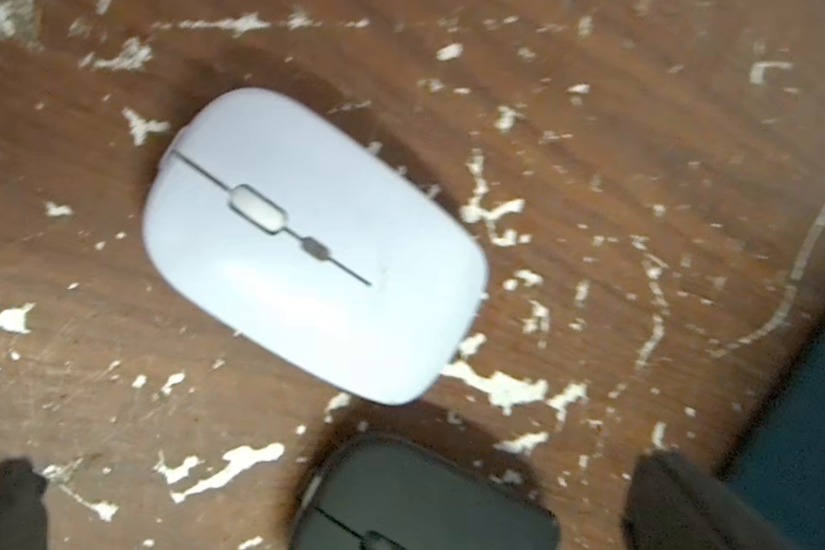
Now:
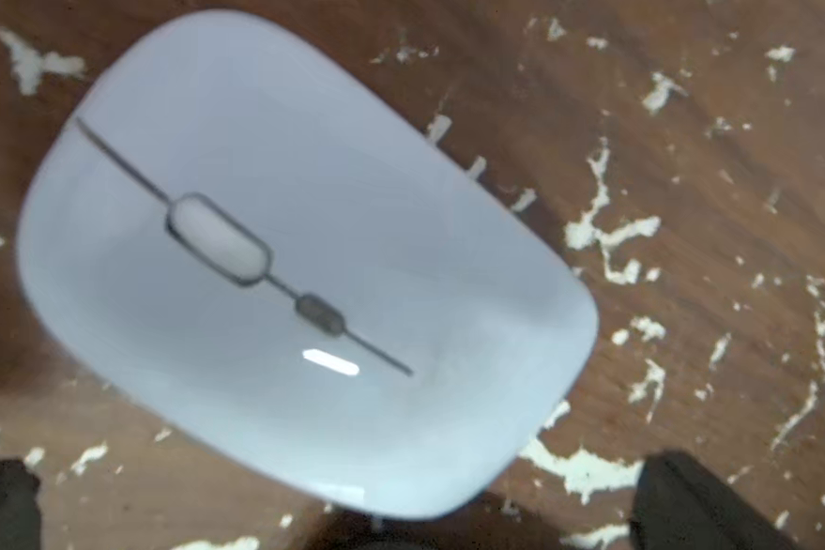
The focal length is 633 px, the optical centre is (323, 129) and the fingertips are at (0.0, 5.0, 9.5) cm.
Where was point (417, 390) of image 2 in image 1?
[374, 294]
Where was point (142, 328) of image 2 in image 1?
[217, 265]
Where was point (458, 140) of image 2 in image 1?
[387, 154]
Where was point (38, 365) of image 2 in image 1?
[142, 317]
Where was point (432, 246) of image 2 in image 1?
[376, 211]
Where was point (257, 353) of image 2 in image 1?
[282, 273]
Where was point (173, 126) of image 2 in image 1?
[228, 149]
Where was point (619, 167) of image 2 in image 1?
[489, 167]
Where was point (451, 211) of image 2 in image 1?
[387, 193]
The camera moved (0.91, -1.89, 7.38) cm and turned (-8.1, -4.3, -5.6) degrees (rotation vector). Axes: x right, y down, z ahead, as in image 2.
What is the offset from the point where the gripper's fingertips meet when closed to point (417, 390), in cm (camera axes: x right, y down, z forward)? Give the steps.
Same point in image 1: (374, 294)
Lens distortion: small
Without the rotation = (374, 294) rotated by (8.1, 4.3, 5.6) degrees = (408, 209)
Parallax in y = 209 − 390 = -181 px
Pixels from centre = 209 − 129 = 80 px
Depth = (focal length × move down − pixels from centre × move ahead) ÷ parallax = (633 × (-1.89) − 80 × 7.38) ÷ (-181) = (-1196.37 − 590.4) ÷ (-181) = -1786.77 ÷ (-181) = 9.9 cm
Right of the camera ≈ 1.5 cm
Down from the camera ≈ 3.8 cm
Offset = (right, down, depth) − fingertips = (1.5, 3.8, 9.9) − (0.0, 5.0, 9.5) = (1.5, -1.2, 0.4) cm
Is that point where the fingertips would close? maybe
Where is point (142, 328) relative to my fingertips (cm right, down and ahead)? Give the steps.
Same point in image 1: (217, 265)
Lens distortion: small
Without the rotation = (217, 265) rotated by (8.1, 4.3, 5.6) degrees = (259, 164)
Parallax in y = 164 − 328 = -164 px
Pixels from centre = 164 − 129 = 35 px
Depth = (focal length × move down − pixels from centre × move ahead) ÷ parallax = (633 × (-1.89) − 35 × 7.38) ÷ (-164) = (-1196.37 − 258.3) ÷ (-164) = -1454.67 ÷ (-164) = 8.9 cm
Right of the camera ≈ -2.6 cm
Down from the camera ≈ 2.6 cm
Offset = (right, down, depth) − fingertips = (-2.6, 2.6, 8.9) − (0.0, 5.0, 9.5) = (-2.6, -2.4, -0.6) cm
Is that point where the fingertips would close? no
